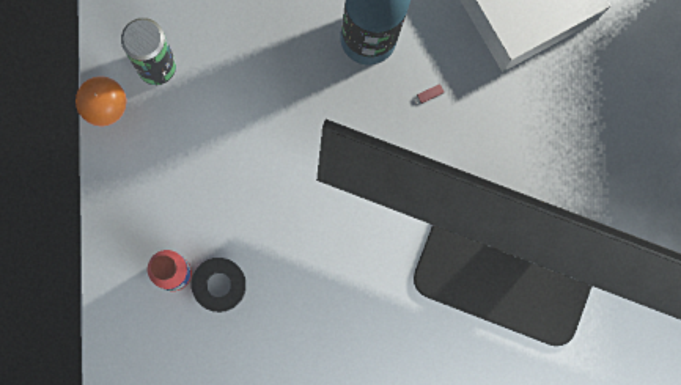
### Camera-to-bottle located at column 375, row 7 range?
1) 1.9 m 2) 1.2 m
2

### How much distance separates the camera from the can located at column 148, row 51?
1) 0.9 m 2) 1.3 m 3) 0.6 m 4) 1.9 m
2

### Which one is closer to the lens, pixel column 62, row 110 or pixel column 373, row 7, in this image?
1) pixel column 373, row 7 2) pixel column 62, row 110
1

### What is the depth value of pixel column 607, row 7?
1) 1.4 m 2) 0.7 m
1

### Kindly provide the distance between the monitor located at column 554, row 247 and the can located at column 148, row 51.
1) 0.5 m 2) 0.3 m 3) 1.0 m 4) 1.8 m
1

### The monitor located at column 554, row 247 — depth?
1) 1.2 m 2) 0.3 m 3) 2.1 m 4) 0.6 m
1

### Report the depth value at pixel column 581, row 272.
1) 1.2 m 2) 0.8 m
1

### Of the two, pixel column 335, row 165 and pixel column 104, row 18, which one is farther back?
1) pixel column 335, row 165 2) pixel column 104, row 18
2

